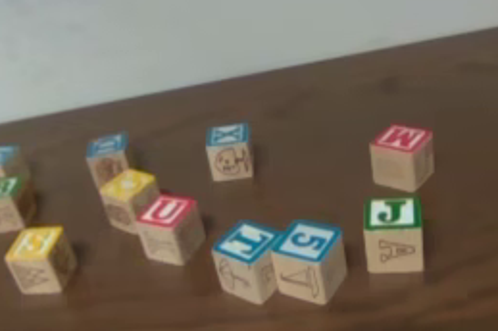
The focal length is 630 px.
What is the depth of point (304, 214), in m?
0.405
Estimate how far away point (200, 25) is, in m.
0.596
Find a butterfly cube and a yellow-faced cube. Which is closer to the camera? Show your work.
Butterfly cube: pixel (245, 247), depth: about 34.3 cm
Yellow-faced cube: pixel (129, 193), depth: about 41.7 cm
Compare the depths: 34.3 < 41.7
Closer to the camera: butterfly cube
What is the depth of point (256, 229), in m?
0.352
